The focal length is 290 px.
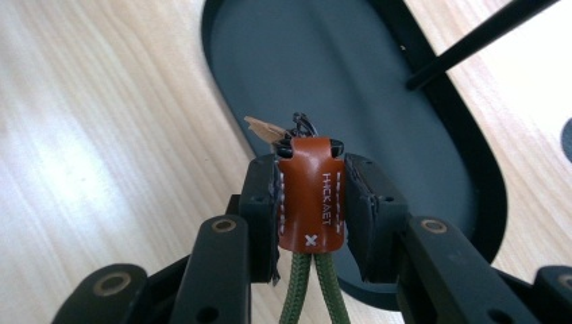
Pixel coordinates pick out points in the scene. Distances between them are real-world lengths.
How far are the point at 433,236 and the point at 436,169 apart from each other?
0.642ft

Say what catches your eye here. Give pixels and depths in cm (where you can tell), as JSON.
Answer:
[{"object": "brown leather key fob", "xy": [310, 196], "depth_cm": 8.9}, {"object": "dark oval tray", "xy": [466, 162], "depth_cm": 23.7}, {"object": "green cord", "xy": [297, 286]}, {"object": "black rod", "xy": [472, 46], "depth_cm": 16.6}]

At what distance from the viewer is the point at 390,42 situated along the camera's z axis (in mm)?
245

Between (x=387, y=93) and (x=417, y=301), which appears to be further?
(x=387, y=93)

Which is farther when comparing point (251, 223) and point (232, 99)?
point (232, 99)

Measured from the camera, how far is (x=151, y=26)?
9.48 inches

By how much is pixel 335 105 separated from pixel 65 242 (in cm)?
24.0

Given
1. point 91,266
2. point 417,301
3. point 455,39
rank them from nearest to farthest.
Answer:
1. point 417,301
2. point 91,266
3. point 455,39

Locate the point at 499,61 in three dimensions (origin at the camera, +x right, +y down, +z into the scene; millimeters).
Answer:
(183, -85, 248)

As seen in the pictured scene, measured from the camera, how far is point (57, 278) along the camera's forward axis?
22.6 cm

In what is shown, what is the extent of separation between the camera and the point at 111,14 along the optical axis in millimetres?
241

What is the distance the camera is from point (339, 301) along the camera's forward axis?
9.2cm

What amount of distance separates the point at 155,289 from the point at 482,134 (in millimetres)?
229

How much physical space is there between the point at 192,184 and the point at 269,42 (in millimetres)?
132

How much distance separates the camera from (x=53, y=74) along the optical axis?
23.6 centimetres

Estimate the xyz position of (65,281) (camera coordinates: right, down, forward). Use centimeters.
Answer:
(-17.1, 9.3, 22.6)

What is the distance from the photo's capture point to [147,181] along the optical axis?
0.764 ft

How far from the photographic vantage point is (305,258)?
0.296 feet
